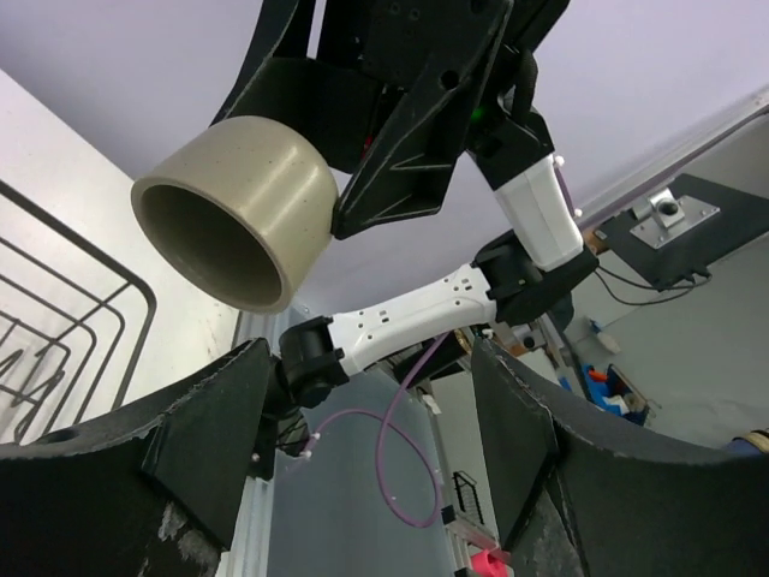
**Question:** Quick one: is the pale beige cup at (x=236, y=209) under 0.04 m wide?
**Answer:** no

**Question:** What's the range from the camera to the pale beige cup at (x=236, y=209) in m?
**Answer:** approximately 0.137 m

